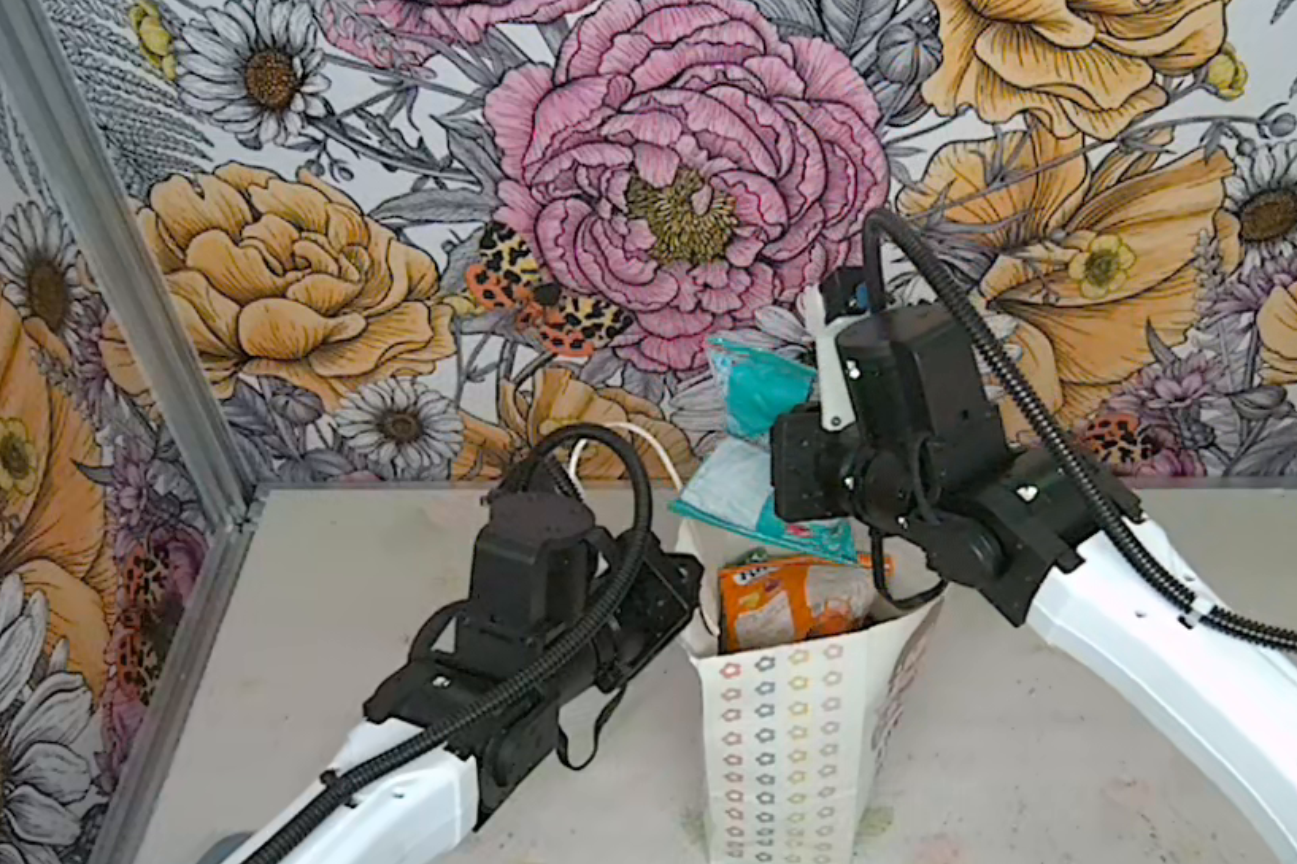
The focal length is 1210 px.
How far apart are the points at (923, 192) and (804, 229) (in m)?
0.106
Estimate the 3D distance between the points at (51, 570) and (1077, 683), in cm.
87.5
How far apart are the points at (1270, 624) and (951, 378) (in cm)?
18.9
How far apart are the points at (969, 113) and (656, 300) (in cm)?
31.8
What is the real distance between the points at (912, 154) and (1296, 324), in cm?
41.4
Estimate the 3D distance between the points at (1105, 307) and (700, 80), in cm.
42.2
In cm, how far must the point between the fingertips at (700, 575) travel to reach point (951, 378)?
29.4
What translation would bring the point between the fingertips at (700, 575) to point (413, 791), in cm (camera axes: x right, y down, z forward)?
-11.8, 10.5, -28.5
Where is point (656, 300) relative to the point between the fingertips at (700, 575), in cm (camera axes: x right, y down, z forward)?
-5.4, -25.7, 26.4
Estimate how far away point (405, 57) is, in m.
0.938
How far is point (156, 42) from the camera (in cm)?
92.2
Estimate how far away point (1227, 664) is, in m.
0.531
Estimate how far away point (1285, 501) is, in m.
1.239
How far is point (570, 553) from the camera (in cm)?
64.2
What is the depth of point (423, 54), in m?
0.937
